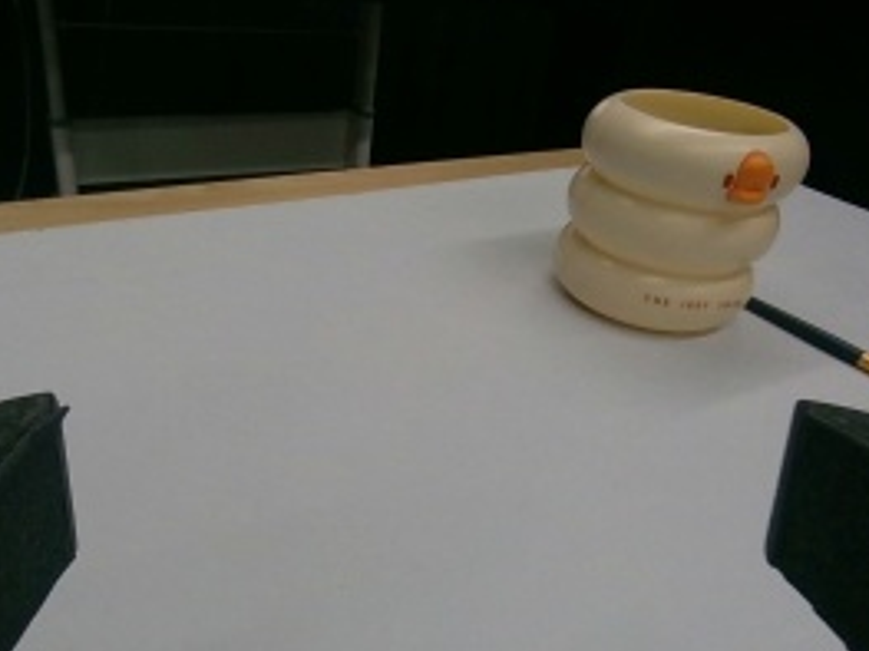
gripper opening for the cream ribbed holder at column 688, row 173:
3.9 inches
